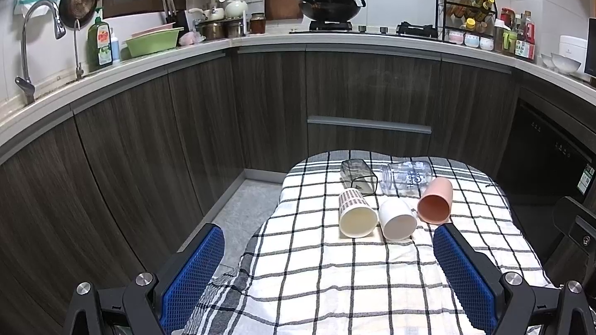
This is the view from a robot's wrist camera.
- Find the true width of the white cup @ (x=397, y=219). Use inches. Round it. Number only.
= 3
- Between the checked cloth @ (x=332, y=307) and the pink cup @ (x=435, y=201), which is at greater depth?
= pink cup
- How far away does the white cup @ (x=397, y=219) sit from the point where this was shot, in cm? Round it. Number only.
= 45
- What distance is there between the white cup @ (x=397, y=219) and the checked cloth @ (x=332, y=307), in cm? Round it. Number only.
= 20
